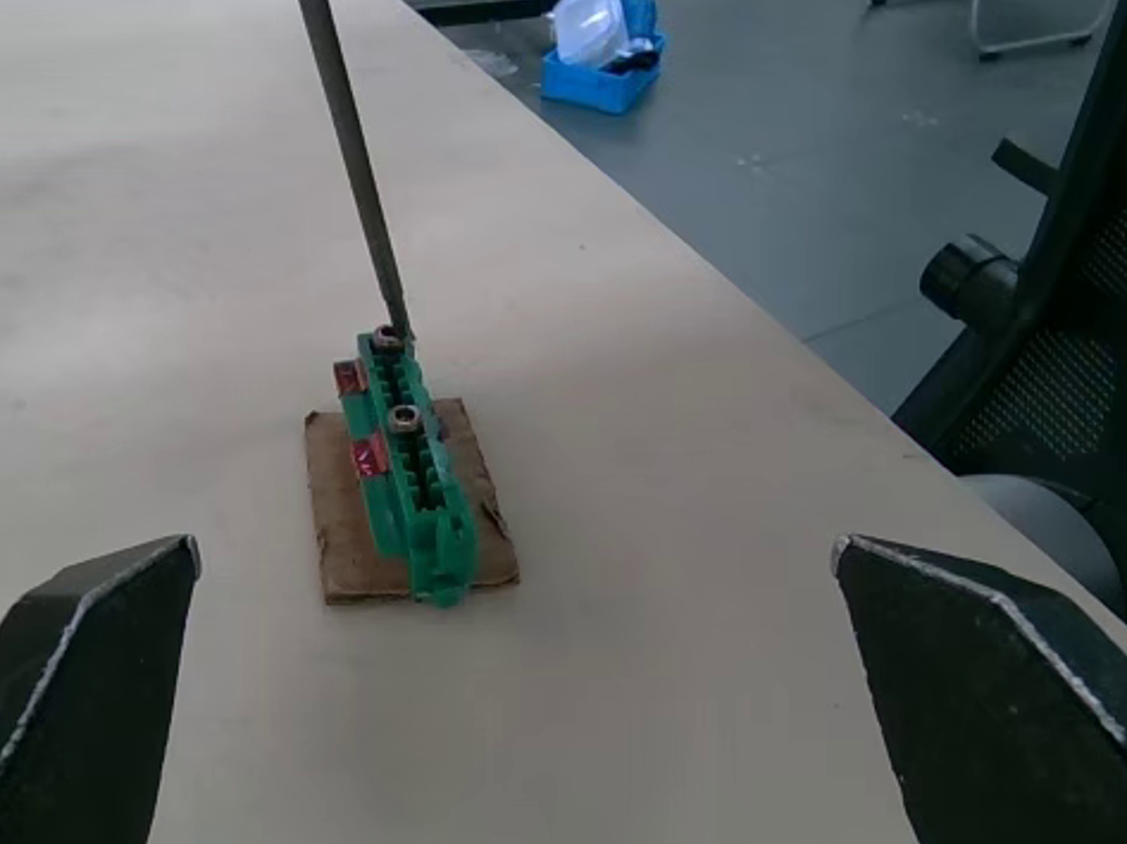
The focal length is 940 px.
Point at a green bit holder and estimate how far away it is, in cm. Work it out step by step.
Pixel: (415, 499)
Endpoints: (360, 484), (448, 455)
Span in the image = sqrt((448 - 360)^2 + (484 - 455)^2) = 93 px
Physical span: about 1.4 cm
Distance = focal length * physical span / span in the image = 940 * 1.4 / 93 = 14.2 cm
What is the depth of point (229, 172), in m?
0.224
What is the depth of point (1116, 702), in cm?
6.5
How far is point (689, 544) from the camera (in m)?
0.144
